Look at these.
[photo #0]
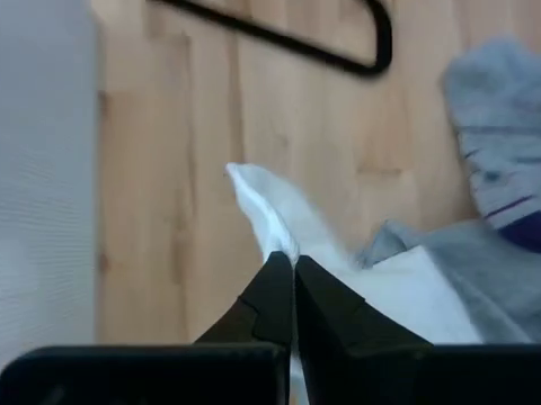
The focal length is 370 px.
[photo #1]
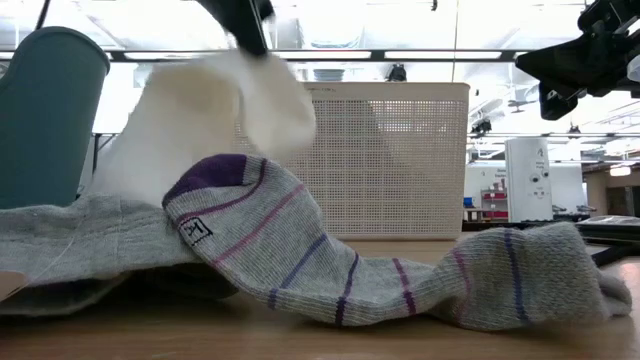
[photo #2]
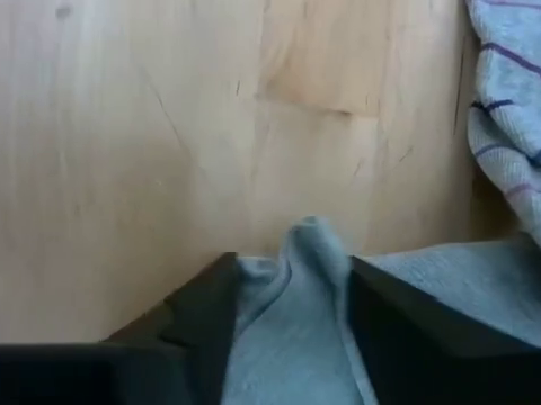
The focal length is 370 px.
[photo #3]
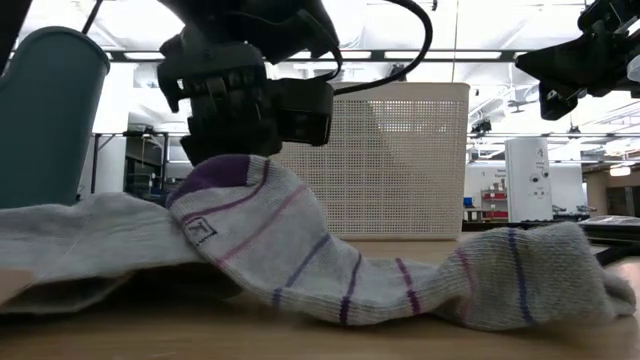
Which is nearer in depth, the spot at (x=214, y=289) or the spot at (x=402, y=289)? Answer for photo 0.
The spot at (x=402, y=289).

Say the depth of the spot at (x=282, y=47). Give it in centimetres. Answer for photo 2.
Looks like 11.4 cm.

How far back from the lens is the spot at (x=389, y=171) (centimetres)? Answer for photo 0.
It's 29.8 cm away.

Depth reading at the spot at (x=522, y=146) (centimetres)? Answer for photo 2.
Somewhere near 12.5 cm.

